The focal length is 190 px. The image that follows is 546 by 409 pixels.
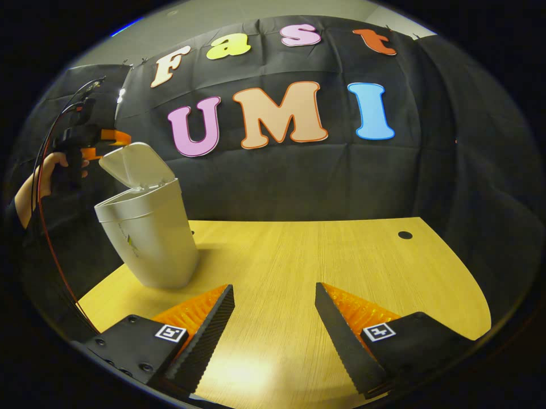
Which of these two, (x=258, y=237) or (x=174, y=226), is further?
(x=258, y=237)

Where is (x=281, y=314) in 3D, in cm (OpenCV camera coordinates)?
(1.6, 24.0, 30.4)

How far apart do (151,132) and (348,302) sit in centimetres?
107.4

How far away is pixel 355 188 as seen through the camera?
69.4 cm

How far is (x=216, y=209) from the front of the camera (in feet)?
2.772

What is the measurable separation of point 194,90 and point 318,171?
70.6cm

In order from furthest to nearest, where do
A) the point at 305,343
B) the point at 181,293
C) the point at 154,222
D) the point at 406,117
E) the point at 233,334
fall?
the point at 406,117 > the point at 181,293 > the point at 154,222 > the point at 233,334 > the point at 305,343

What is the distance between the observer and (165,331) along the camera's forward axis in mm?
58

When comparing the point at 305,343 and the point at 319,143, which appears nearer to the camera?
the point at 305,343

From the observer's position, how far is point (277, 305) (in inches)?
12.92

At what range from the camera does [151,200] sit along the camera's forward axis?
305mm

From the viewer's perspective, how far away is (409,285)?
0.307m

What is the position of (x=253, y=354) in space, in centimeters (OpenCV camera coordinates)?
(-3.3, 27.8, 21.1)

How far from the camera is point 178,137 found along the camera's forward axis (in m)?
0.746

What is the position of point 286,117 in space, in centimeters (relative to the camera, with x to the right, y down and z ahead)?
(5.1, -38.3, 65.6)

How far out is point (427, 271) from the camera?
1.080 ft

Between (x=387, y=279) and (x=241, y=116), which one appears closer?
(x=387, y=279)

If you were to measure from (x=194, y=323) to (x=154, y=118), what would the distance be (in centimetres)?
104.2

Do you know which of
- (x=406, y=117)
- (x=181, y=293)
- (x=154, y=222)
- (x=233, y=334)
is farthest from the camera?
(x=406, y=117)

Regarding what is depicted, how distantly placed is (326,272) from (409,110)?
31.28 inches

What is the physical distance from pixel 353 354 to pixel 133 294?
0.547 metres

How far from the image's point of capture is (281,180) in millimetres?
743

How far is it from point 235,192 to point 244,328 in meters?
0.623
